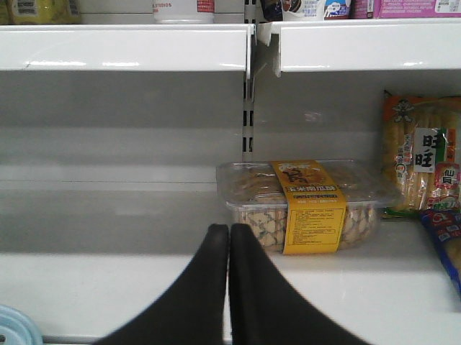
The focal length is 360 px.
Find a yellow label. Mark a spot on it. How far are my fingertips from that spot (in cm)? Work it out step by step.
Where the fingertips would meet: at (230, 249), depth ≈ 12.0 cm
Yellow label: at (318, 203), depth ≈ 44.2 cm
Forward = object depth - fingertip depth = 44.2 - 12.0 = 32.2 cm
Right of the fingertips ≈ 10.8 cm
Down from the fingertips ≈ 2.2 cm
Straight-line distance = sqrt(forward^2 + right^2 + down^2) = sqrt(32.2^2 + 10.8^2 + 2.2^2) = 34.0 cm
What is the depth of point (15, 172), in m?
0.674
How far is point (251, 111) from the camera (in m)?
0.618
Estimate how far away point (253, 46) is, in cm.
25.7
